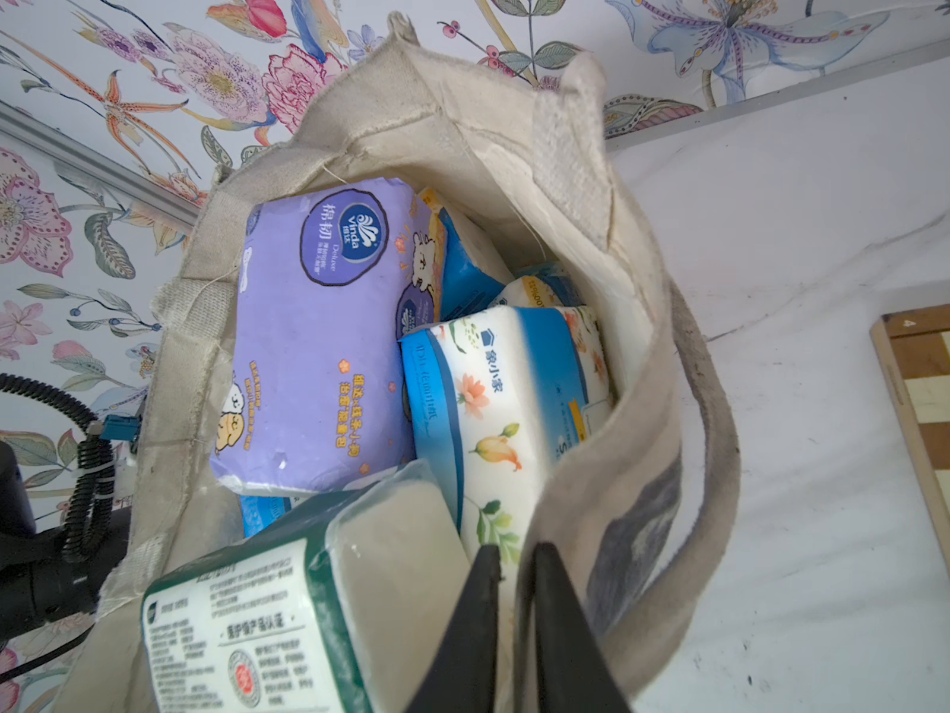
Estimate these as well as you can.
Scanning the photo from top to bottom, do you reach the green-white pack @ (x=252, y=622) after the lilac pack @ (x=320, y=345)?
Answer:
Yes.
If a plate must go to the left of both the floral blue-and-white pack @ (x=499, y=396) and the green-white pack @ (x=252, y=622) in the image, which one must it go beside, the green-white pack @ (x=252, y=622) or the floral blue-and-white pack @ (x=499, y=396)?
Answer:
The green-white pack.
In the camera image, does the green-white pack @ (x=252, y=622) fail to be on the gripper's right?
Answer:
Yes.
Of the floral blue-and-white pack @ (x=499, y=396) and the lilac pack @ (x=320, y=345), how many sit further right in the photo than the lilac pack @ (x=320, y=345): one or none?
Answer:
One.
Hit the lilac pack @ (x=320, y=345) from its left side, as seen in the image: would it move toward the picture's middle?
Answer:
Yes.
